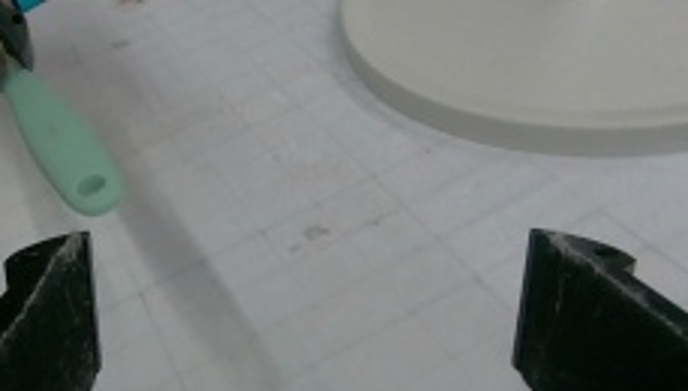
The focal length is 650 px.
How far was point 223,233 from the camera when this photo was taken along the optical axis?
0.233 m

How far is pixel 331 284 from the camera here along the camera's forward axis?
0.687 feet

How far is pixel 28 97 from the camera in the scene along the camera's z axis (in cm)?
20.0

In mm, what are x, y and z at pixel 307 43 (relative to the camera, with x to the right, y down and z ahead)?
(-19, -72, 320)

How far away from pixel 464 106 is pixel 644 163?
0.062 metres

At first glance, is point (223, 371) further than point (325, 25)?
No

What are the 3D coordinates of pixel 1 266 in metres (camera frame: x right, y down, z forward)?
(-0.132, 0.027, 0.233)

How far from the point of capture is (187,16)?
359 mm

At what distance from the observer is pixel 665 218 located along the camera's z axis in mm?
216

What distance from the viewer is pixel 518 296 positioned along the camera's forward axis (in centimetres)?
19.9

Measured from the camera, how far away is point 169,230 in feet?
0.777

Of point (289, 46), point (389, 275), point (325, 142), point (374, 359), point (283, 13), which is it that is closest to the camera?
point (374, 359)

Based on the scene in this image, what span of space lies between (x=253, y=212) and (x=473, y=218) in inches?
3.01

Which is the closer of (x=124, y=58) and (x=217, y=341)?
(x=217, y=341)

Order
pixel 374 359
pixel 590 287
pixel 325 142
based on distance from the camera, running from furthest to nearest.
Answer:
pixel 325 142 → pixel 374 359 → pixel 590 287

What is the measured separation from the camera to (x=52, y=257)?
0.289 feet

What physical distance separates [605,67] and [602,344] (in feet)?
0.633

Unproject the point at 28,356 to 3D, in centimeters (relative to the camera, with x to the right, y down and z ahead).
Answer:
(-3.8, 2.0, 7.4)

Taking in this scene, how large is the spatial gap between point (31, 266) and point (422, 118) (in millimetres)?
196

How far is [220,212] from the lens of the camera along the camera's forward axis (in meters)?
0.241

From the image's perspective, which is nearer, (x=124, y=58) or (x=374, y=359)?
(x=374, y=359)

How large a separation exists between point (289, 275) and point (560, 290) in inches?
5.07

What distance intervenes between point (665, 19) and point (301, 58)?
0.145 metres
